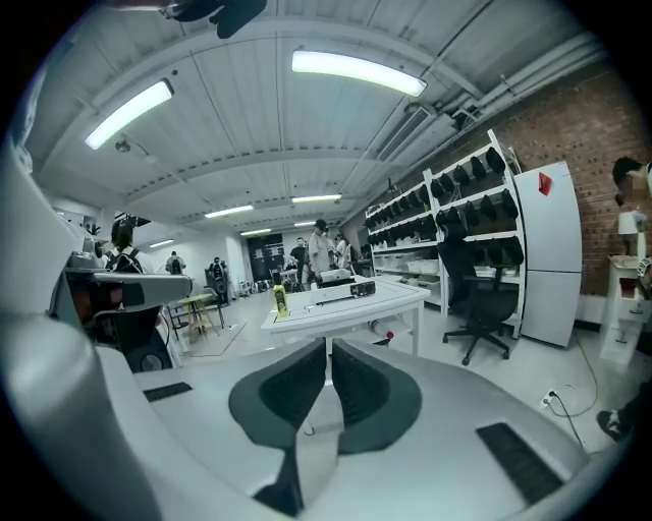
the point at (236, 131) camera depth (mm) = 1644
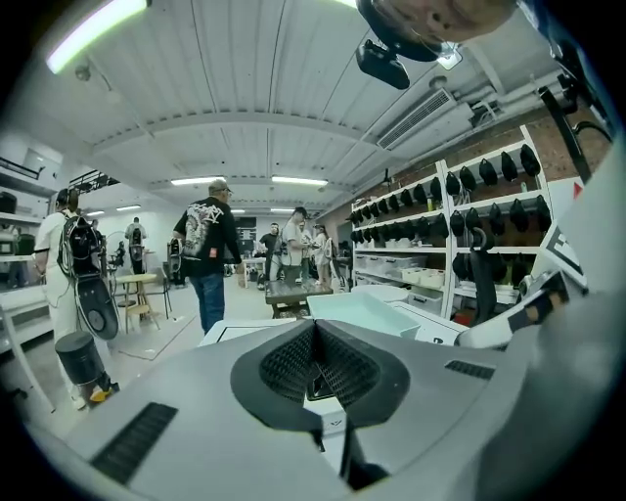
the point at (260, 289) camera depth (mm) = 3845
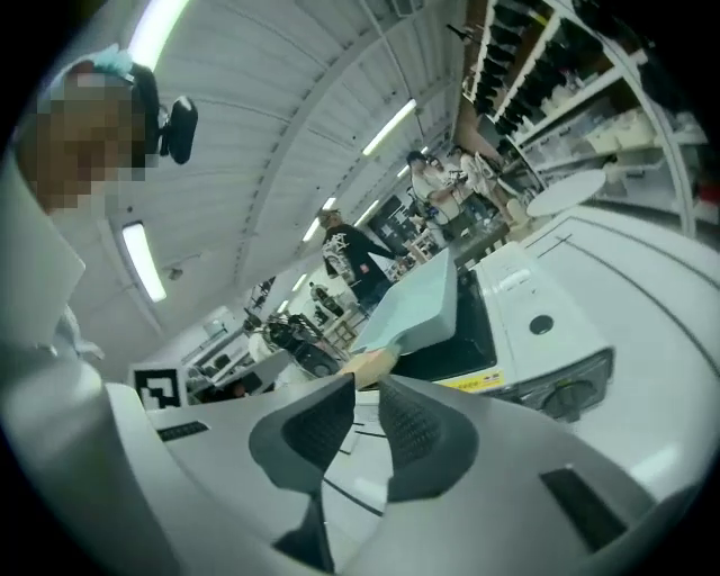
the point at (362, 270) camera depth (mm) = 1506
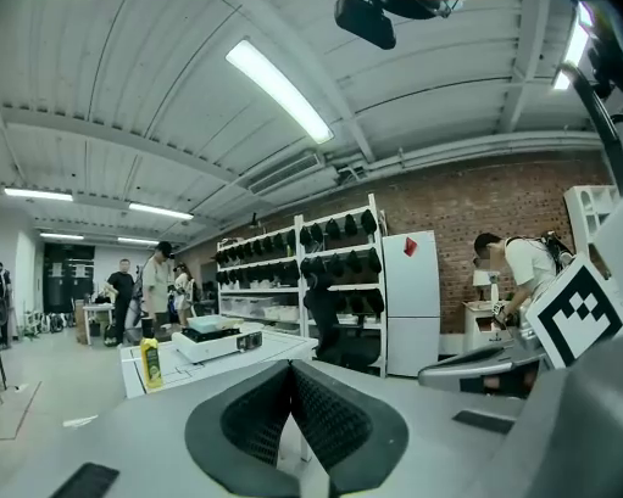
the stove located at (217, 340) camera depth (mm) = 606
